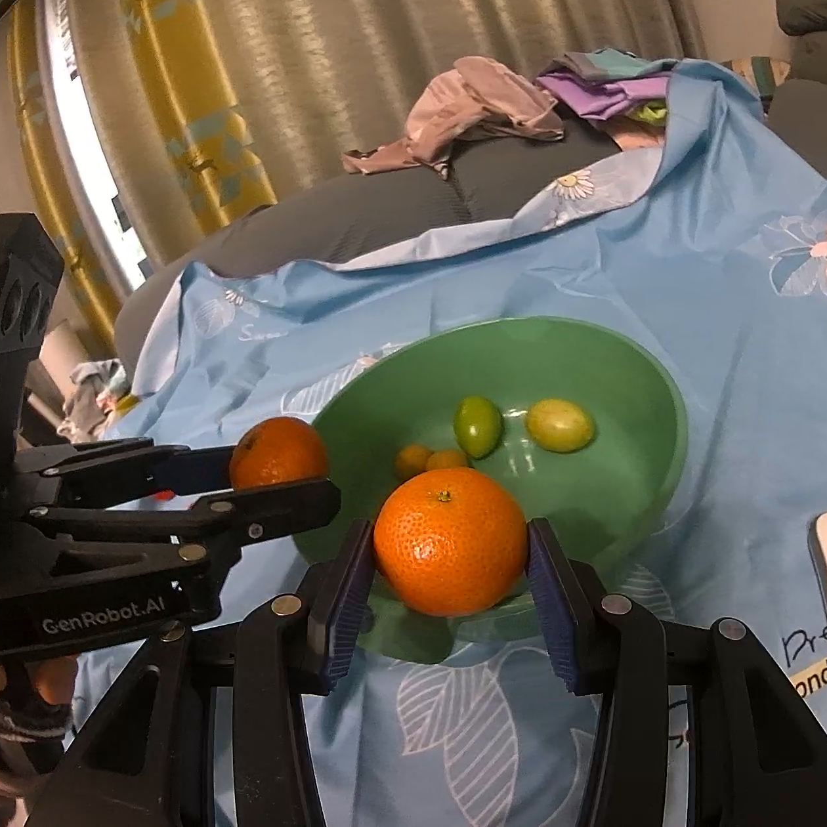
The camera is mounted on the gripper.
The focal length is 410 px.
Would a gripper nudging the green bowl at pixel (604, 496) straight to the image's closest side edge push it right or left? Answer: Right.
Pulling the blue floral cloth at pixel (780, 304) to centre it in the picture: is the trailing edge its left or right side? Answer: Right.
